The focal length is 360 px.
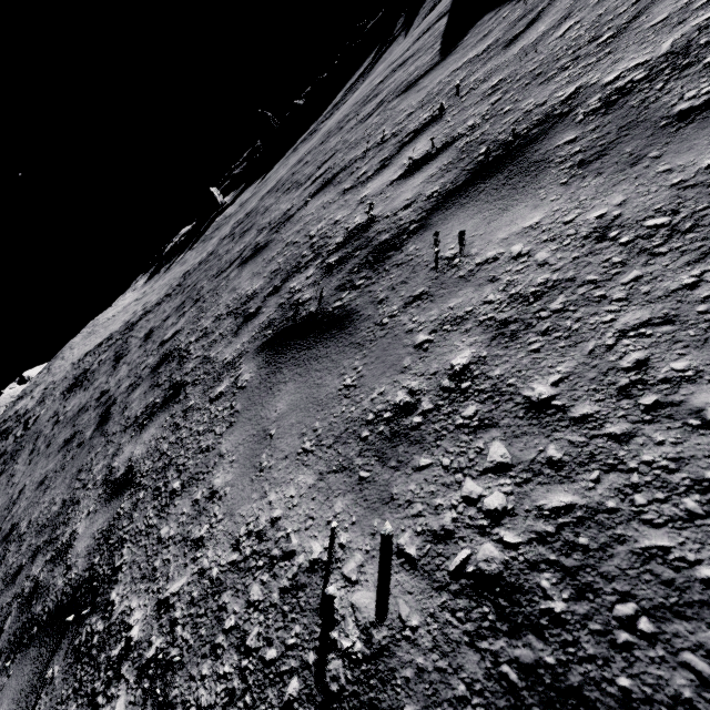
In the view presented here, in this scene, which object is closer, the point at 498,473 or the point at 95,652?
the point at 498,473

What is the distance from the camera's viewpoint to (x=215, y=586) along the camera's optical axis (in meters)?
1.56

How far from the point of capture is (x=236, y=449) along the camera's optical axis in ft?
7.25

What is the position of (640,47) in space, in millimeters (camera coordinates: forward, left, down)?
(1902, -1531, -1650)

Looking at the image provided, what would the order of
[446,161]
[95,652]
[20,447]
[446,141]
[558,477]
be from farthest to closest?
[20,447], [446,141], [446,161], [95,652], [558,477]

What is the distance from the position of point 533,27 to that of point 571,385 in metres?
4.31

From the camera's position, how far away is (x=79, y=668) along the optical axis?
1.94 meters

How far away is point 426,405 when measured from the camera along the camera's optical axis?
135cm

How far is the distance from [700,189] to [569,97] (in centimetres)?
138

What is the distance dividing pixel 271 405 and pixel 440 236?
146 centimetres

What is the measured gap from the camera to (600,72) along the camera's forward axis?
2020 mm

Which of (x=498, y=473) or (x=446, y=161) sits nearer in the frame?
(x=498, y=473)

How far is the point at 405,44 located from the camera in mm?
13344

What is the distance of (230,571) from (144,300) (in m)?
26.5

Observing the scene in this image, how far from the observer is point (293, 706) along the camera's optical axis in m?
1.01

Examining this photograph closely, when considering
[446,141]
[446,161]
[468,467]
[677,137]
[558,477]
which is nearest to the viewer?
[558,477]

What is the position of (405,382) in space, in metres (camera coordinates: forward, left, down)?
(1.52, -0.22, 0.12)

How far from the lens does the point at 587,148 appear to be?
5.46ft

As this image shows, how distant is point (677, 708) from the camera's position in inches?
22.9

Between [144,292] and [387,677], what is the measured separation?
35.7 m

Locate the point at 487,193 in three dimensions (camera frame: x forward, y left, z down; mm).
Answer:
(2029, -758, -923)

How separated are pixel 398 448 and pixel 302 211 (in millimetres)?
5170
